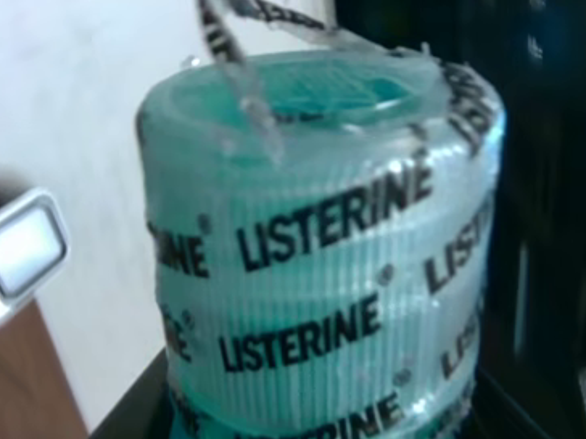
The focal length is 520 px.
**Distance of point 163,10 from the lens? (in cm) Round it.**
Around 47 cm

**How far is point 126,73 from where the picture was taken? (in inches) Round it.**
Around 20 in

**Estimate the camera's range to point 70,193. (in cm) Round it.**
Around 55 cm

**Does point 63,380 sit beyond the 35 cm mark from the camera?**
Yes

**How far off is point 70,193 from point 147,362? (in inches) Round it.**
Around 9 in

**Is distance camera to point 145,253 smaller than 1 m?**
Yes

